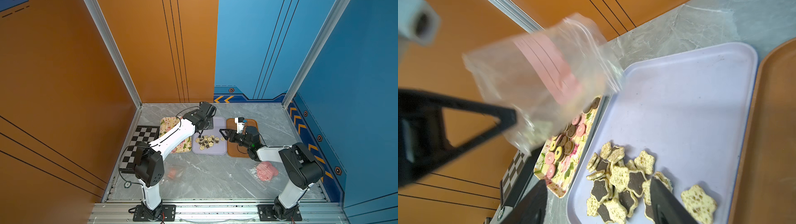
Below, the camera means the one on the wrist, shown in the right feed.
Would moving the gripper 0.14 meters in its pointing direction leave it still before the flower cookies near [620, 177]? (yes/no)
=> no
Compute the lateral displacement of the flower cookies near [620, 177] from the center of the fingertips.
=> Best guess: 0.030 meters to the right.
